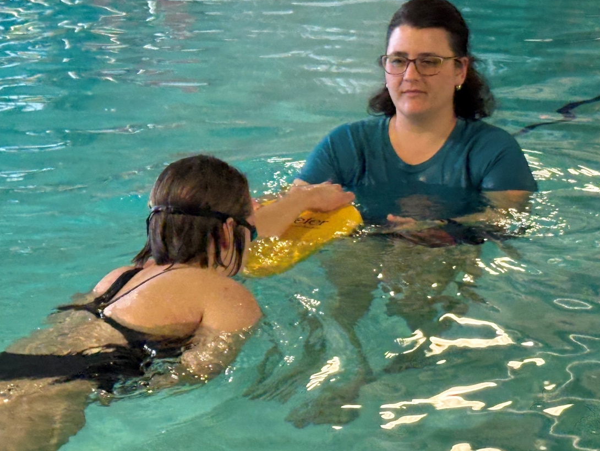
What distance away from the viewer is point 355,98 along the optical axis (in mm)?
6534

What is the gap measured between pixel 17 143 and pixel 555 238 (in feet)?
11.0

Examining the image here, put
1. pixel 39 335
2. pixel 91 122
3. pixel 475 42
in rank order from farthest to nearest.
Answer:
pixel 475 42, pixel 91 122, pixel 39 335

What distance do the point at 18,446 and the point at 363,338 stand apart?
131 cm

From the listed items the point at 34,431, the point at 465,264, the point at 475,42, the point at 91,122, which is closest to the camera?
the point at 34,431

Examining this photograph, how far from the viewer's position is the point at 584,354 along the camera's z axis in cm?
307

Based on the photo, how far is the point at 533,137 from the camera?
5.61 m

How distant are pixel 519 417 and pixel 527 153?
9.18ft

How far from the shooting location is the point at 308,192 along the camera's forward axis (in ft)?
12.3

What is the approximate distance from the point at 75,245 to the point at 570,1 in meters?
8.50

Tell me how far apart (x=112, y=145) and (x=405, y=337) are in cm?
292

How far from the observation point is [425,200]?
3.94m

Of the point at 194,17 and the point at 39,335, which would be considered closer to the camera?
the point at 39,335

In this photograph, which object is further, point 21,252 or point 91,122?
point 91,122

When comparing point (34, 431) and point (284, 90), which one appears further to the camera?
point (284, 90)

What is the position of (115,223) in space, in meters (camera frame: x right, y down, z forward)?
(-0.92, -0.01, 4.36)

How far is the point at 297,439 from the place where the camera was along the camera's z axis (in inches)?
103

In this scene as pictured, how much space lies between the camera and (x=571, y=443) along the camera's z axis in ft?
8.45

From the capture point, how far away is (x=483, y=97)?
13.0 ft

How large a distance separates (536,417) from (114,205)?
2.63m

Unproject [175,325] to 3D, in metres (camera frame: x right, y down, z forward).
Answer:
(-0.40, 0.32, 2.79)

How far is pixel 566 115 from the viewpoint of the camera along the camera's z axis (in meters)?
6.10

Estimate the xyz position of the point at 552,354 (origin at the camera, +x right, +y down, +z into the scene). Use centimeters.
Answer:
(89, 45, 307)
